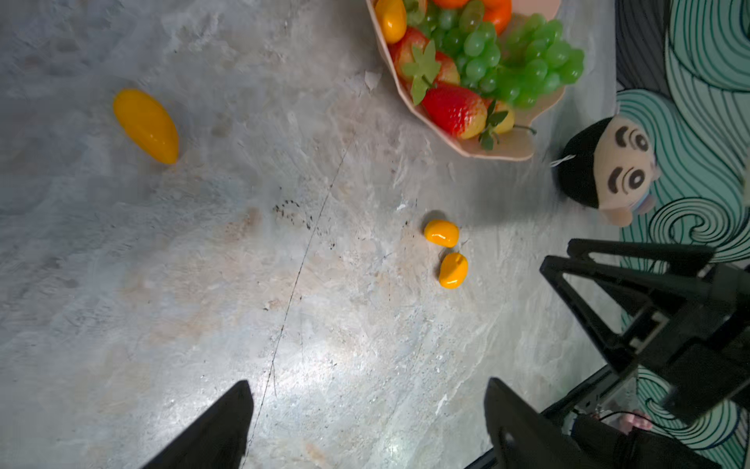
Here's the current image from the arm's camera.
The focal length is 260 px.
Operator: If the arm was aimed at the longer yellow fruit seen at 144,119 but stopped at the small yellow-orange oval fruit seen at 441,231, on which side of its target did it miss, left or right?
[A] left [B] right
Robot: [B] right
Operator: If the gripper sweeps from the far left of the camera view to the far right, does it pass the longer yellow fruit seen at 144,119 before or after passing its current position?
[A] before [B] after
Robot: [A] before
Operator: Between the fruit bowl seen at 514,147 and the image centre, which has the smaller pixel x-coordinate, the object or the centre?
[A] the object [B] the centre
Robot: [B] the centre
